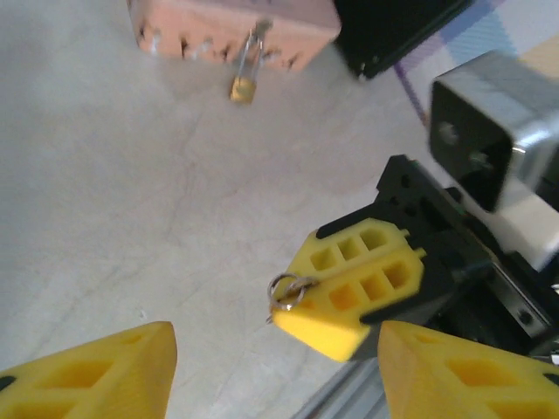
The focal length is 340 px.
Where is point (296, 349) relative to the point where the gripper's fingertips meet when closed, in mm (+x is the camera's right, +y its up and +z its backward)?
(23, -115, -277)

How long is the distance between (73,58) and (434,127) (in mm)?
347

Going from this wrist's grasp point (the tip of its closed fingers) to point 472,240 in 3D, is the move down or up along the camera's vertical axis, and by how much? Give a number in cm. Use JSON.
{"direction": "up", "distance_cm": 2.3}

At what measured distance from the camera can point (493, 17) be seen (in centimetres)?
57.0

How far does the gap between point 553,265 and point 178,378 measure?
28.4 cm

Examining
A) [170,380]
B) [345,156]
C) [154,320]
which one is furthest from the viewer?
[345,156]

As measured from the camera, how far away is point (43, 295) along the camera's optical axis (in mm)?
265

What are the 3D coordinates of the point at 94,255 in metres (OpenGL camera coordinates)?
(-0.154, -0.038, -0.293)

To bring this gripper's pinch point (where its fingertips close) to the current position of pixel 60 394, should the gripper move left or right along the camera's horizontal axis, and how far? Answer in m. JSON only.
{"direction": "left", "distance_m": 0.037}

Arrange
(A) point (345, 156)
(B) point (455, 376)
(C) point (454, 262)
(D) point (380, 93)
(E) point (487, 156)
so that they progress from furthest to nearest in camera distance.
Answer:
(D) point (380, 93), (A) point (345, 156), (C) point (454, 262), (E) point (487, 156), (B) point (455, 376)

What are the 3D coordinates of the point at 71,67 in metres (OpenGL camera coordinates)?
(-0.197, 0.138, -0.328)

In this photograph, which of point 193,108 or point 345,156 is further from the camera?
point 345,156

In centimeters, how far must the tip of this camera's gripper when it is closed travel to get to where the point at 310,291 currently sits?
4.8

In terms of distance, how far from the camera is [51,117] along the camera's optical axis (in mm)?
306

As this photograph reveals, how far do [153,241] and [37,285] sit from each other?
96mm

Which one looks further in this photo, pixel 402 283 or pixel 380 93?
pixel 380 93

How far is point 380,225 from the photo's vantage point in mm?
150

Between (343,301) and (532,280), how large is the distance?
0.238 ft

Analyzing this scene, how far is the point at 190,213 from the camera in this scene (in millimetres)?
351

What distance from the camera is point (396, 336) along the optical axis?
81 mm

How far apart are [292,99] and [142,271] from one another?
0.306 m

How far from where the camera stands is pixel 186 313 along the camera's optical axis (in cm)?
31.9

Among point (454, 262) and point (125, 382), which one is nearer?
point (125, 382)

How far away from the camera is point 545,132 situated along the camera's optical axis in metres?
0.094

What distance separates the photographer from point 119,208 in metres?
0.314

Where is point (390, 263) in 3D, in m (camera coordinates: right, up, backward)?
(0.047, -0.021, -0.138)

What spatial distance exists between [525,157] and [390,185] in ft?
0.262
